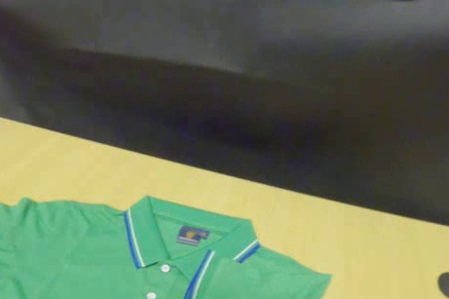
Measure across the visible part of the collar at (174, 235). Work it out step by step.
Actual size ≈ 16.6 cm
Opposite edges: (126, 229), (258, 246)
Apparent size = √((258 − 126)² + (246 − 229)²) = 133 px
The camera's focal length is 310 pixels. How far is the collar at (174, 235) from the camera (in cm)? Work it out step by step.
Depth = focal length × actual size ÷ apparent size = 310 × 16.6 ÷ 133 = 38.7 cm
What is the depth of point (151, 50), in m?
0.430
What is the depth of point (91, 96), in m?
0.519
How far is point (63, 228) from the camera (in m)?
0.342
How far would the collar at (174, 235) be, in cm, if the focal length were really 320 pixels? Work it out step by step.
Depth = focal length × actual size ÷ apparent size = 320 × 16.6 ÷ 133 = 39.9 cm
